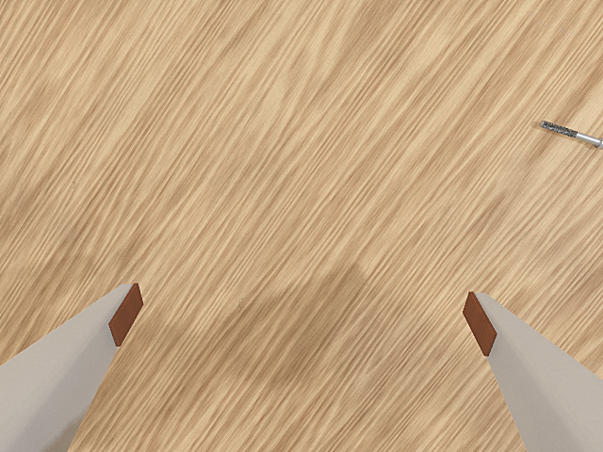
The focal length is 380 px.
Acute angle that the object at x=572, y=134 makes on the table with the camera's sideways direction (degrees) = 19
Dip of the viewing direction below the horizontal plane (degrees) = 84
